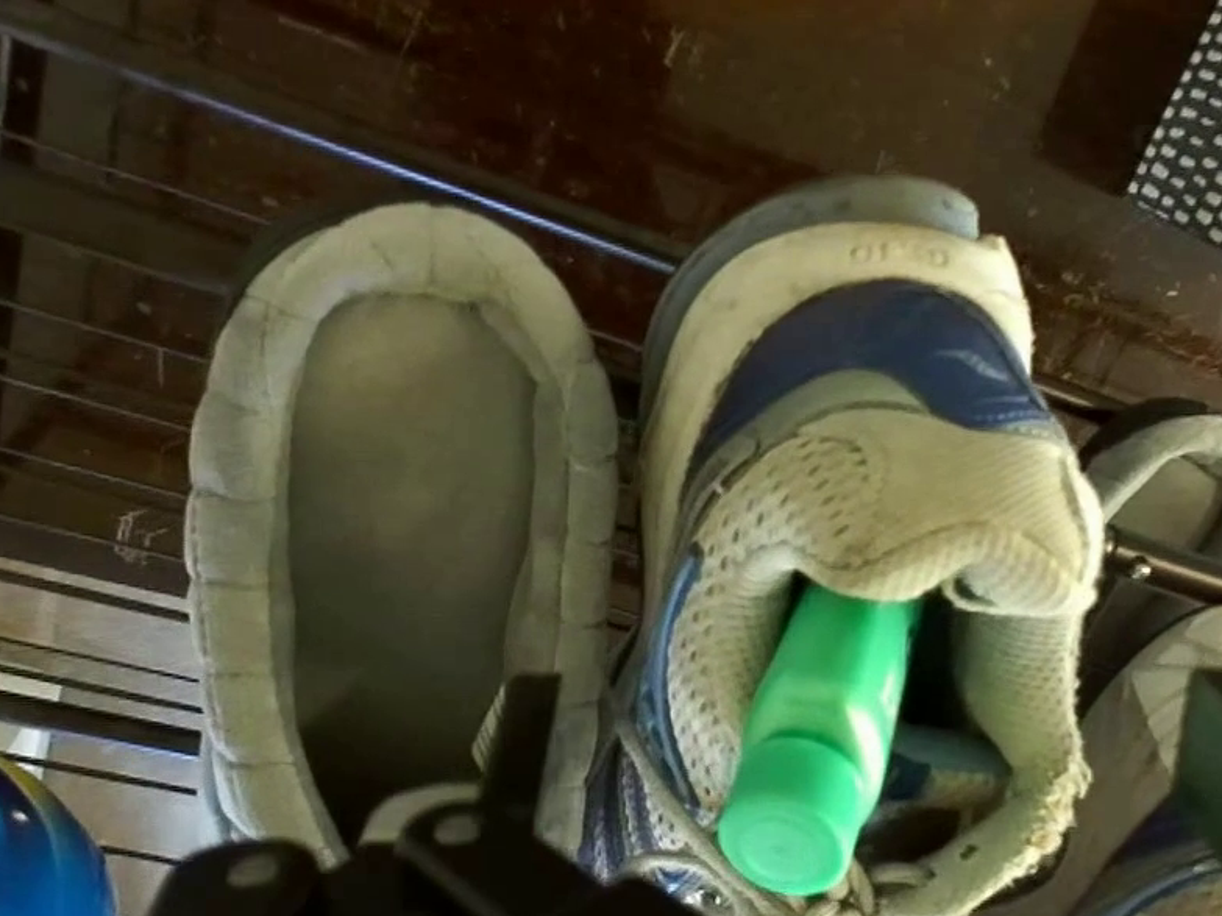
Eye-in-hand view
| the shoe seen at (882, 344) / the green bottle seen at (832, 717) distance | 6.7 cm. |
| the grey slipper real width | 8.7 cm. |
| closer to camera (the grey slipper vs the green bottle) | The green bottle. |
